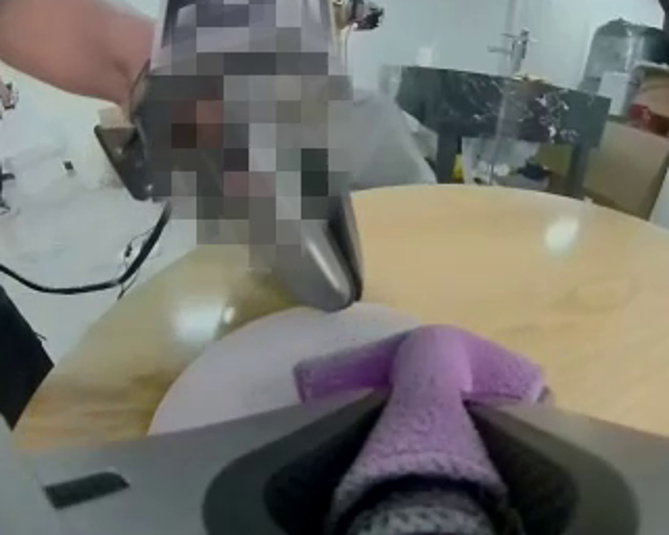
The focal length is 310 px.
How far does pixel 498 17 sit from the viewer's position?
7.372 ft

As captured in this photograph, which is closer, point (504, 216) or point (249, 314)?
point (249, 314)

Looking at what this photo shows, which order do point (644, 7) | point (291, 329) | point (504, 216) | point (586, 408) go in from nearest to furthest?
point (586, 408)
point (291, 329)
point (504, 216)
point (644, 7)

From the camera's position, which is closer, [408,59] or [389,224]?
[389,224]

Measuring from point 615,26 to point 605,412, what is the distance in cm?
235.1

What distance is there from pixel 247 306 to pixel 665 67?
5.435ft

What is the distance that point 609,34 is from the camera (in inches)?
44.37

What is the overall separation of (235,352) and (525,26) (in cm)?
377.5

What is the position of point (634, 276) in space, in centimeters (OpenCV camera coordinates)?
(23.3, 1.4, 17.7)

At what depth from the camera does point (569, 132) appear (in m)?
0.595

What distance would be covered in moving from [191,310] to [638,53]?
229.4cm

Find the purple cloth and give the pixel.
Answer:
[419, 510]

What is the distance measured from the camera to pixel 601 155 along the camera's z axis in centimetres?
72.6

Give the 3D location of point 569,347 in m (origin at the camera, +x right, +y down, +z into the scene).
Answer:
(0.129, 0.050, 0.144)

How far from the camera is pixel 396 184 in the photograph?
710 mm

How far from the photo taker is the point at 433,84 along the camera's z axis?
615mm

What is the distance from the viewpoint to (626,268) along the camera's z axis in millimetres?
186

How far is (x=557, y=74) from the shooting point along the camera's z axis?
2.493 meters
